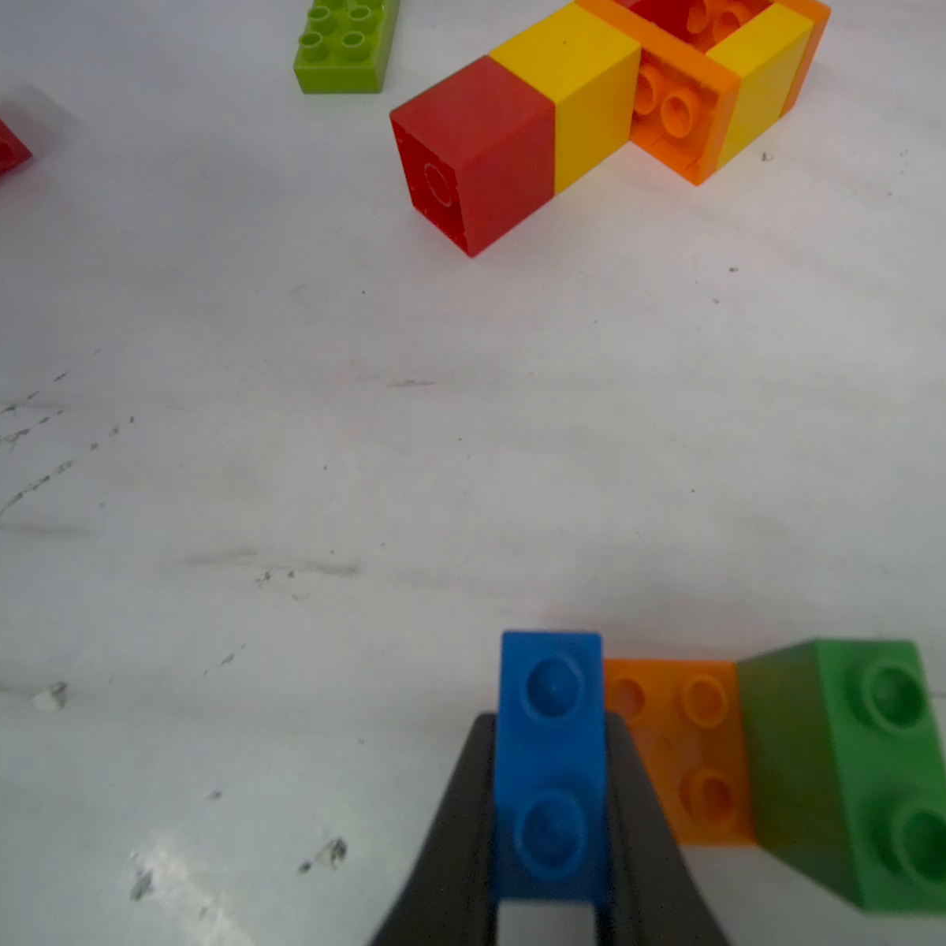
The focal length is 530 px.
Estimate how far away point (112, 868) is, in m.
0.107
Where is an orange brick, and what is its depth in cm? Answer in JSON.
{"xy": [675, 701], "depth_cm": 10.3}
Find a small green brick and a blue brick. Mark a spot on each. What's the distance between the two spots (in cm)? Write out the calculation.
Small green brick: pixel (360, 50), depth ~ 19.7 cm
Blue brick: pixel (549, 727), depth ~ 7.5 cm
Offset in the image plane ~ 18.9 cm
Depth offset = 19.7 - 7.5 = 12.2 cm
Distance = sqrt(offset in the image plane**2 + depth offset**2) = sqrt(18.9**2 + 12.2**2) = 22.5 cm
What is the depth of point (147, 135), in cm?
19.7
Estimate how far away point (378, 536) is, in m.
0.135
